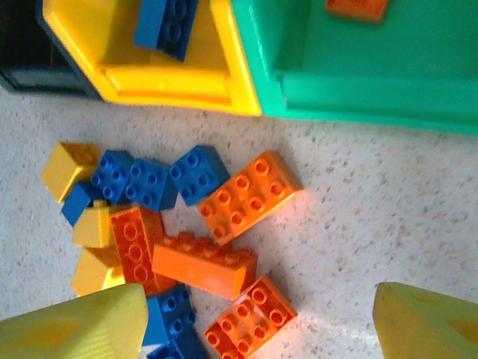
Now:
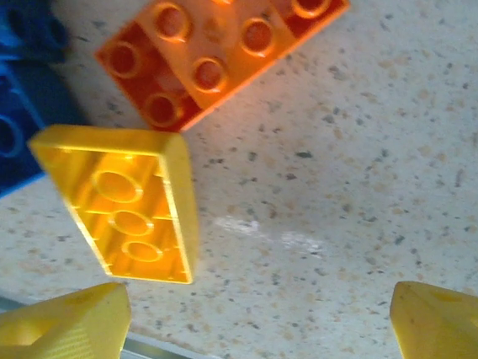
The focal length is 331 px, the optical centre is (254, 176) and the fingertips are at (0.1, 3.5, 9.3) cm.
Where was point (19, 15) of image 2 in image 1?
[178, 321]
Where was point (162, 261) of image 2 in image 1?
out of view
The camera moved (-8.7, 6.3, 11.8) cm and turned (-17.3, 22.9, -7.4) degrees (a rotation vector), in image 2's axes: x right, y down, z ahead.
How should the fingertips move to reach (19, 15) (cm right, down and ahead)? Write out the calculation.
In image 1: (178, 321)
Lens distortion: small
Without the rotation = (178, 321) rotated by (17.3, -22.9, 7.4) degrees = (14, 208)
Shift in y = 208 - 15 = 193 px
Pixels from centre = 208 - 176 = 32 px
Depth = (focal length * move down - pixels from centre * move ahead) / shift = (331 * 6.3 - 32 * 11.8) / 193 = (2085.3 - 377.6) / 193 = 1707.7 / 193 = 8.8 cm
Right of the camera = (x - centre x) * depth / focal length = (19 - 254) * 8.8 / 331 = -6.2 cm
Down from the camera = (y - centre y) * depth / focal length = (15 - 176) * 8.8 / 331 = -4.3 cm
Offset = (right, down, depth) - fingertips = (-6.2, -4.3, 8.8) - (0.1, 3.5, 9.3) = (-6.3, -7.8, -0.5) cm
Between the fingers? no
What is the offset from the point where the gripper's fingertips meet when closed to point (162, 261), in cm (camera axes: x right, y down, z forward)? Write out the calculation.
In image 1: out of view, so can't triangulate
Depth ~ 11.8 cm
Right of the camera = (x - centre x) * depth / focal length = (162 - 254) * 11.8 / 331 = -3.3 cm
Down from the camera = (y - centre y) * depth / focal length = (261 - 176) * 11.8 / 331 = 3.0 cm
Offset = (right, down, depth) - fingertips = (-3.3, 3.0, 11.8) - (0.1, 3.5, 9.3) = (-3.4, -0.5, 2.5) cm
Between the fingers? no
